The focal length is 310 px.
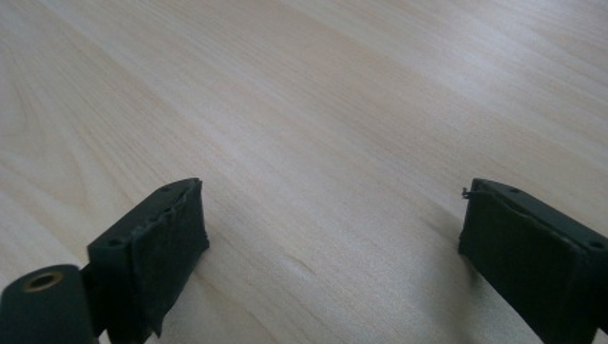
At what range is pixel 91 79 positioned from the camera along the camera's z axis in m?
0.137

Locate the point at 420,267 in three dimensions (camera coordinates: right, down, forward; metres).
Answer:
(0.037, 0.030, 0.098)

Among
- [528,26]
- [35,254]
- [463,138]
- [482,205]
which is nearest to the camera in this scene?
[482,205]

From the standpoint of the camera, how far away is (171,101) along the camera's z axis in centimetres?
13.1

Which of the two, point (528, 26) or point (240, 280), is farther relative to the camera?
point (528, 26)

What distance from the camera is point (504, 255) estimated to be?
71mm

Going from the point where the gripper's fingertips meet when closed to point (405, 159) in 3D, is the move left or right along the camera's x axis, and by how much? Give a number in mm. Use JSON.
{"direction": "right", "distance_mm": 29}

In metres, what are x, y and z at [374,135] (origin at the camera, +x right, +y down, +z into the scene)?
(0.028, -0.014, 0.122)

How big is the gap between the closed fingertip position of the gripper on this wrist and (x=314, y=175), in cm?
0.7

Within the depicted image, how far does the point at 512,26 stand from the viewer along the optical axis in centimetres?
15.2

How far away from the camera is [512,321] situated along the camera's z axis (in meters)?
0.091

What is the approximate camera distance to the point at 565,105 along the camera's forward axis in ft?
0.424

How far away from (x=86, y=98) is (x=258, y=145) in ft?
0.258

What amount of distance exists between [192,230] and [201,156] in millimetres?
46

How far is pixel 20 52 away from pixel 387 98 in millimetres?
170

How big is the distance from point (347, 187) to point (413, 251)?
1.20 inches

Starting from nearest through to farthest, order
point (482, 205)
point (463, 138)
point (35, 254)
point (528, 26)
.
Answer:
1. point (482, 205)
2. point (35, 254)
3. point (463, 138)
4. point (528, 26)

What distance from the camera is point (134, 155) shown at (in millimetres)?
118

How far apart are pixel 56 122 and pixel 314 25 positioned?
121 millimetres

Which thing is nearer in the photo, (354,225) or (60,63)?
(354,225)

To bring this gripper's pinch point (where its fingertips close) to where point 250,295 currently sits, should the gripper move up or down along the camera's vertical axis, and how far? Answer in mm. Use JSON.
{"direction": "down", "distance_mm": 31}

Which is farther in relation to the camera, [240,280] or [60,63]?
[60,63]

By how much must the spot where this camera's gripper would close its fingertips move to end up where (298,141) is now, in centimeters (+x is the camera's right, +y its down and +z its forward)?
(-1.1, -1.8, 0.9)

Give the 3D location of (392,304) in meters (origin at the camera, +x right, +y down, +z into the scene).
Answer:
(0.027, 0.040, 0.093)

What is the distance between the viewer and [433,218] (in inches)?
4.17

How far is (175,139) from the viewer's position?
0.121 meters
